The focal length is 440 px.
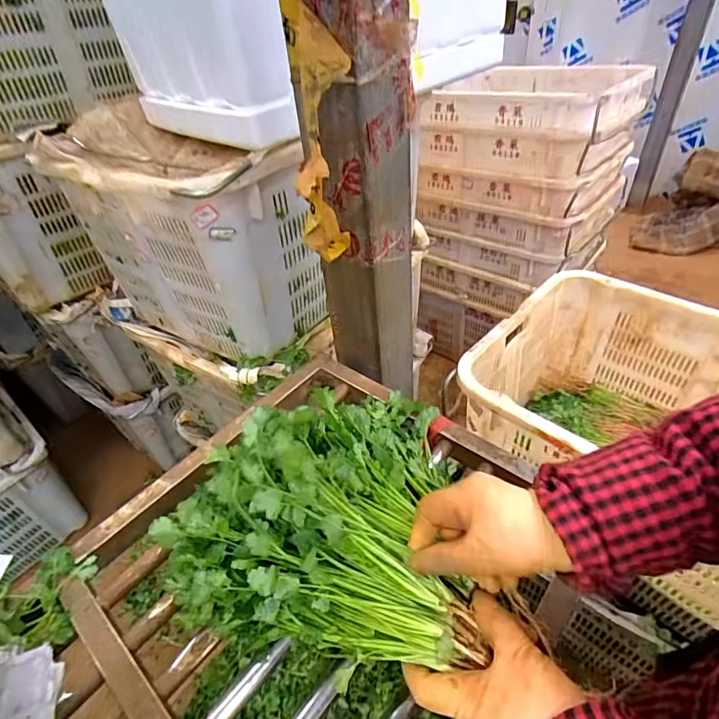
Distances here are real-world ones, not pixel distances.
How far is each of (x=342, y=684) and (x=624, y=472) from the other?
0.851 feet

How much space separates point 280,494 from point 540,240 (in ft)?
4.521

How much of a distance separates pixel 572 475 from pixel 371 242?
0.378m

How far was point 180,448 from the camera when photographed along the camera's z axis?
1.592 meters

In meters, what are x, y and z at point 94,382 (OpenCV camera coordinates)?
(-0.820, 0.071, 1.371)

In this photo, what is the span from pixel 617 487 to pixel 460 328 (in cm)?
162.1

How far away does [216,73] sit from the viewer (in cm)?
64.4

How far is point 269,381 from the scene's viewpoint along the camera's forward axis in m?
0.793

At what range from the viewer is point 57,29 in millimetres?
884

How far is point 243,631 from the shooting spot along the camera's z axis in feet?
1.340

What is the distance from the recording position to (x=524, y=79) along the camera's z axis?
6.597 feet

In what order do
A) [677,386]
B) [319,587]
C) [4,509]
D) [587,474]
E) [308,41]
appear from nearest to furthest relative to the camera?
[587,474] < [319,587] < [308,41] < [677,386] < [4,509]

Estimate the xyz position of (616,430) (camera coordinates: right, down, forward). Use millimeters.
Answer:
(591, 163, 1018)

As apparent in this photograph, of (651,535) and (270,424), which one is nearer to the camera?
(651,535)

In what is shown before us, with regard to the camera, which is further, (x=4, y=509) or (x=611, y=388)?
(x=4, y=509)

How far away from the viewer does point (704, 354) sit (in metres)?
0.948

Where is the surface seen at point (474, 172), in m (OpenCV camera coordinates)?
(0.395, -0.643, 1.523)

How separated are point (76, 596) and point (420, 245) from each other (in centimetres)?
102.8

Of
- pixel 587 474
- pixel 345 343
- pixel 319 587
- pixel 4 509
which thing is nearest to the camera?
pixel 587 474

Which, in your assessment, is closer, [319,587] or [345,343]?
[319,587]

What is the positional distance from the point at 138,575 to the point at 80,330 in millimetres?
865

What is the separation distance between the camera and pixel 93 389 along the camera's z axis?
1.383 metres

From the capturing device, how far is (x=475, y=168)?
1.524m
